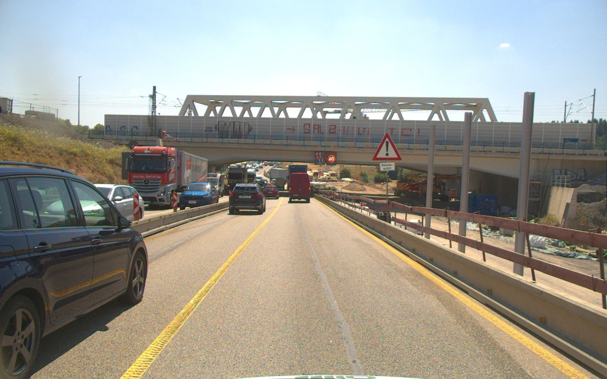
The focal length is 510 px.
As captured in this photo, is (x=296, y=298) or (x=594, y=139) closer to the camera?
(x=296, y=298)

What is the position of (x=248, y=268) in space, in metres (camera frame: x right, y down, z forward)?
(-1.11, 1.46, 9.51)

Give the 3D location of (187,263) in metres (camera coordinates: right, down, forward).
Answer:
(-2.39, 1.45, 10.10)

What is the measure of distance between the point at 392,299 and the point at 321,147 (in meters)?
61.6

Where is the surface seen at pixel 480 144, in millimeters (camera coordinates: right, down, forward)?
(25873, -6020, 76821)

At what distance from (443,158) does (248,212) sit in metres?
43.1

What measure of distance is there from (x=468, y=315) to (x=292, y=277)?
3.31 meters

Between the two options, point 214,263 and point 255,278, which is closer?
point 255,278

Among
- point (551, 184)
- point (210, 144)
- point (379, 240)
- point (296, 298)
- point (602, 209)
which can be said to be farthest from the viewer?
point (210, 144)

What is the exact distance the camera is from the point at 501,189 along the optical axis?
74661 millimetres

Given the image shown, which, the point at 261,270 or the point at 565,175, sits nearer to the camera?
the point at 261,270

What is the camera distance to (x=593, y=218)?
52.6m

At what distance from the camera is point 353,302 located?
22.3 feet

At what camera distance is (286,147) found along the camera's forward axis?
69.3 metres

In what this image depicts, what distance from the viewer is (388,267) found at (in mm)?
9817

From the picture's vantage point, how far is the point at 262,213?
90.4ft

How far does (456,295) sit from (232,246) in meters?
6.89

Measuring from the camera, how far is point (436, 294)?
290 inches

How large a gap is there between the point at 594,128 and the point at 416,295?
7774 centimetres

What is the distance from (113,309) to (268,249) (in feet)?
22.6

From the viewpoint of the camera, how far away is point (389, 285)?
8077 millimetres

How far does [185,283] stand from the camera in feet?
26.3

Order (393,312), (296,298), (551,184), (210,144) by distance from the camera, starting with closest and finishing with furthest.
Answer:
1. (393,312)
2. (296,298)
3. (551,184)
4. (210,144)
